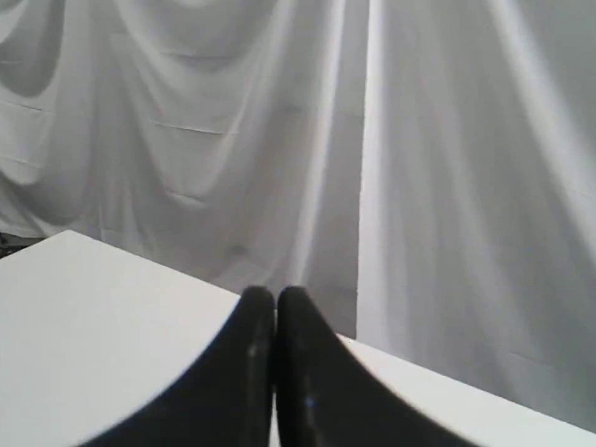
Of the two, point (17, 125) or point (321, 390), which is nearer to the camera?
point (321, 390)

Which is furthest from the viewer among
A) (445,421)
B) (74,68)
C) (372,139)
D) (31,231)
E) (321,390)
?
(31,231)

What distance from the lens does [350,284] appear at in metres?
1.498

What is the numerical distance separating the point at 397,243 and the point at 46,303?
2.665 feet

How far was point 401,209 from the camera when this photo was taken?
4.420ft

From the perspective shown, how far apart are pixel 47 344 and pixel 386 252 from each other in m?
0.844

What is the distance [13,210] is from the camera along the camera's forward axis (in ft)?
9.233

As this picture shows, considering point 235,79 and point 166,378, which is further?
point 235,79

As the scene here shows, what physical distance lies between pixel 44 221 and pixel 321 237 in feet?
5.613

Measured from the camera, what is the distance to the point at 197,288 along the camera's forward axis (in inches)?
38.18

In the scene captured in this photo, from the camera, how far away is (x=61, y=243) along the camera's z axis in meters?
1.117

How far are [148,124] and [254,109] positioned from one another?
51.7 centimetres

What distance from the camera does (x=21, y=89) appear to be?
2.351m

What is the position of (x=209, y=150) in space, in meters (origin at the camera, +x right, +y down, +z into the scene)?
(-0.273, -0.226, 1.700)

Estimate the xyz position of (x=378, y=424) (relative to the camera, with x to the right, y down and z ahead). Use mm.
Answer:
(10, 25, 72)

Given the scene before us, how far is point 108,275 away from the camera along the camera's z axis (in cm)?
100.5

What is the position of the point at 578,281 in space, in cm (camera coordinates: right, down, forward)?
(55.4, 11.4, 113.6)

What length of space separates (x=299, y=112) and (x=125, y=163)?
34.13 inches

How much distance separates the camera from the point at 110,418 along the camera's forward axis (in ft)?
2.247

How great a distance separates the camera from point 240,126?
1.573 m

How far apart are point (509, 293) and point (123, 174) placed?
141.9 cm

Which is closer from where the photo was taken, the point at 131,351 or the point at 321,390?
the point at 321,390

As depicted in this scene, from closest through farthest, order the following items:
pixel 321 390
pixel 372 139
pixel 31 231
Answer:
pixel 321 390 < pixel 372 139 < pixel 31 231
